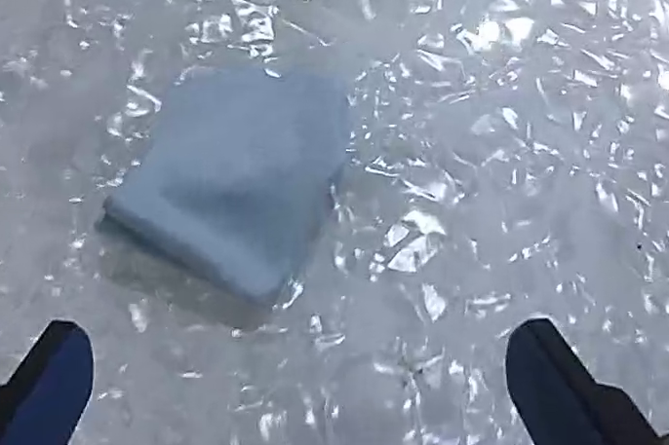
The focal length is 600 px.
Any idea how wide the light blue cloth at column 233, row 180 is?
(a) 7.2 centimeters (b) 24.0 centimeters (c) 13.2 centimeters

(a)

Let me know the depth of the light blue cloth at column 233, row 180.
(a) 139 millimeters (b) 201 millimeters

(b)

